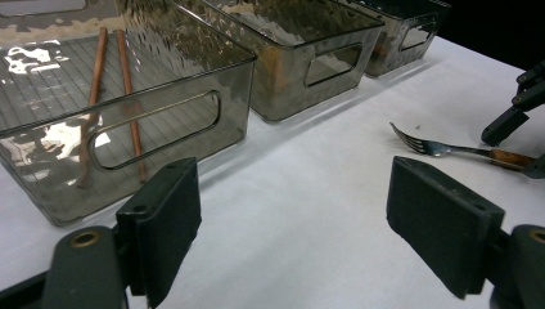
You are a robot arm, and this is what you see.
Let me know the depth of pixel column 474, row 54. 48.8 cm
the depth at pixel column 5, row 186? 18.1 cm
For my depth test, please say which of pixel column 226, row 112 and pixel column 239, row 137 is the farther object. pixel column 239, row 137
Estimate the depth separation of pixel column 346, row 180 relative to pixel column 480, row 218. 16.5 cm
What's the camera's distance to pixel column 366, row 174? 23.7 cm
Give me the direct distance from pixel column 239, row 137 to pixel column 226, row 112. 3.6 cm
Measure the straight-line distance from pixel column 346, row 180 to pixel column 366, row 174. 2.2 cm
